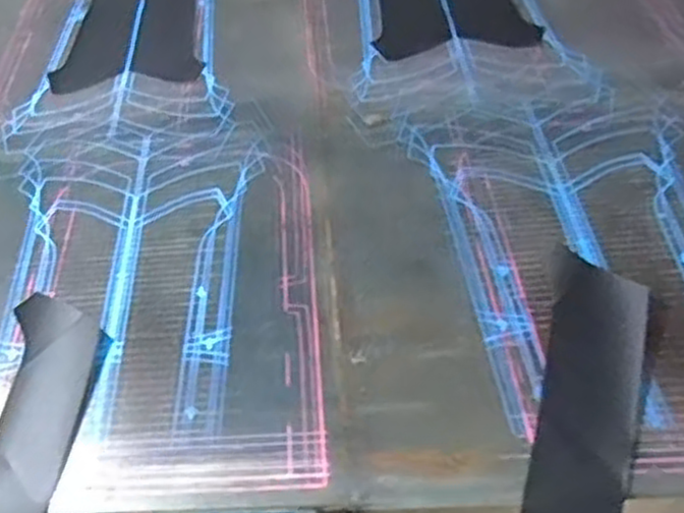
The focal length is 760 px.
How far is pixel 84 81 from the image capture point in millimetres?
1055

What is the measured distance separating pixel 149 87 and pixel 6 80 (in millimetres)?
217

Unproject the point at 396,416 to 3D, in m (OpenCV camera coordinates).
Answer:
(0.047, 0.143, 0.691)

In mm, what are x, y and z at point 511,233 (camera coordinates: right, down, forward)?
(174, -24, 833)

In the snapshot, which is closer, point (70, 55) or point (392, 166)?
point (392, 166)

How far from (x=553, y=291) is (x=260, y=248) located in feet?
0.986

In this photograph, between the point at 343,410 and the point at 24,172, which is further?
the point at 24,172

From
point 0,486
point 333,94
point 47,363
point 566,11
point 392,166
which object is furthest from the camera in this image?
point 566,11

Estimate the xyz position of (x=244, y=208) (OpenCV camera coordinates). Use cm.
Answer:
(-11.2, -5.6, 87.4)

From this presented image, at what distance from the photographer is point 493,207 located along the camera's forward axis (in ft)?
2.834

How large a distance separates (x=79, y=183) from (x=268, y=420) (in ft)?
1.367

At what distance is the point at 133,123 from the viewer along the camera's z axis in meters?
0.990

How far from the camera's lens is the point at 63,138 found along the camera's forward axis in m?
0.970

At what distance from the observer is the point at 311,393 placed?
2.305 feet

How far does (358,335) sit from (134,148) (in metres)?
0.409

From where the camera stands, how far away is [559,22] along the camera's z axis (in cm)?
113.5

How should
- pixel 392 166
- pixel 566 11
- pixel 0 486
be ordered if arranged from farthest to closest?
pixel 566 11, pixel 392 166, pixel 0 486

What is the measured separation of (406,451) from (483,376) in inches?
4.14

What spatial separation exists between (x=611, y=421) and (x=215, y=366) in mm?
350

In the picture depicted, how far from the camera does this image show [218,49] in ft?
3.572

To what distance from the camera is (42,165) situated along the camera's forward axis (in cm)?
93.6

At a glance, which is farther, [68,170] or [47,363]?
[68,170]

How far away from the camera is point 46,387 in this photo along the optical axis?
2.311 feet
